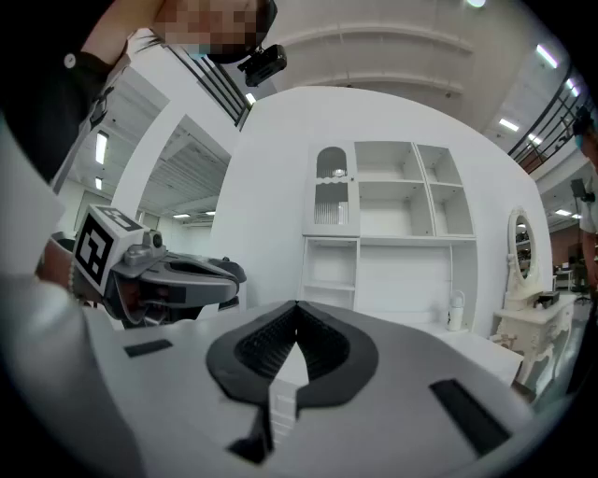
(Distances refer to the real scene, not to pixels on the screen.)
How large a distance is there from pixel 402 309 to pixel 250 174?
1.79 m

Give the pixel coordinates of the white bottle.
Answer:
[455, 311]

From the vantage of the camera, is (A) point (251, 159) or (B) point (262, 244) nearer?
(B) point (262, 244)

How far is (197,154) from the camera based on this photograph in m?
1.83

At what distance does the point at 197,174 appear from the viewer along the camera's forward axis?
2.35 m

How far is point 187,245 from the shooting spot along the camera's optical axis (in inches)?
169.83

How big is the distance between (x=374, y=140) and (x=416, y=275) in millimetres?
945

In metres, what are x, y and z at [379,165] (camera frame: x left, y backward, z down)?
(-0.643, -0.964, -0.558)

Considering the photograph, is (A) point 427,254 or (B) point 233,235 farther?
(B) point 233,235

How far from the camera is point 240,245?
1236 mm

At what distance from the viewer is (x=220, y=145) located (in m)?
1.45

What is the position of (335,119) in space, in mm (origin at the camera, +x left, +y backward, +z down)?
(-396, -1229, -1250)

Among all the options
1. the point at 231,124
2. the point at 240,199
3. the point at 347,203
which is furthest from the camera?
the point at 231,124

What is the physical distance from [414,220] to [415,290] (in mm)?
470

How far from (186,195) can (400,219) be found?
4597mm

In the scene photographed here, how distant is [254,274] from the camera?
1.12 meters

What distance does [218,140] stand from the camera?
55.10 inches

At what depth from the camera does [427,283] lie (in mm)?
734
